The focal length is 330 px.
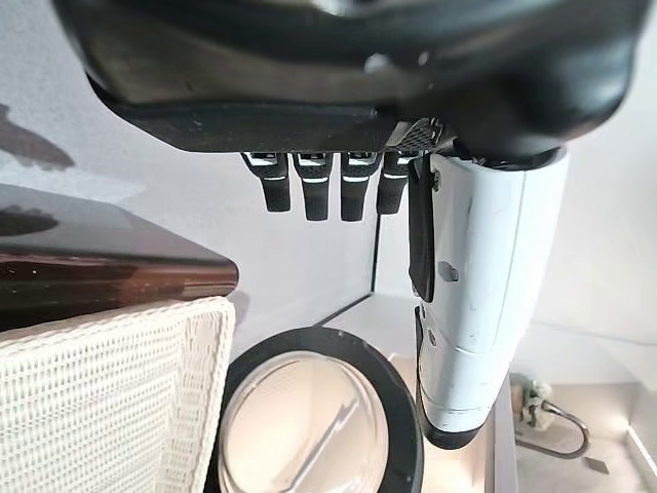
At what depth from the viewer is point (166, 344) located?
0.414m

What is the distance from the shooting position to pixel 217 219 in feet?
2.702

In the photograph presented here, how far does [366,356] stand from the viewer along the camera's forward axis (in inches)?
24.20

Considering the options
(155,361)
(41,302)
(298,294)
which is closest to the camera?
(41,302)

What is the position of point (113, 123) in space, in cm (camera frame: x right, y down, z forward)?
(-39.4, -20.9, 58.8)

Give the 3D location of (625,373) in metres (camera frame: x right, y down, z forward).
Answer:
(1.251, 0.568, 1.419)

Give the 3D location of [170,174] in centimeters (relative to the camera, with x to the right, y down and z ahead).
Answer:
(-34.7, -14.2, 69.8)

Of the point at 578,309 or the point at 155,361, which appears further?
the point at 578,309

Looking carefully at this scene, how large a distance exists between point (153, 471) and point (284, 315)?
0.727 meters

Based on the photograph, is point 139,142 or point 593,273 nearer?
point 139,142

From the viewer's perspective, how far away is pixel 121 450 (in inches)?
15.61

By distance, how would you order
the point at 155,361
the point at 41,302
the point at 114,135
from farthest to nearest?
the point at 114,135
the point at 155,361
the point at 41,302

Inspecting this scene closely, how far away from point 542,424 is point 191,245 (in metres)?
1.553

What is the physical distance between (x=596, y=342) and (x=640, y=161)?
77.7cm

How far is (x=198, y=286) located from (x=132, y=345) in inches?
3.95

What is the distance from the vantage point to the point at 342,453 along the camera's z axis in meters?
0.526

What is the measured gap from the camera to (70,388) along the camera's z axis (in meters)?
0.327

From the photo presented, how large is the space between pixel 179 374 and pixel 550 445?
1.500 m

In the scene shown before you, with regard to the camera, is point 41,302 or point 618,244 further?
point 618,244

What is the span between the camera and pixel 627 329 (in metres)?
1.405

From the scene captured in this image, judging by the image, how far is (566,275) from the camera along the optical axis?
1.418 metres

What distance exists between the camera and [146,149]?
645 mm

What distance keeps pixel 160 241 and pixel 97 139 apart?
269mm
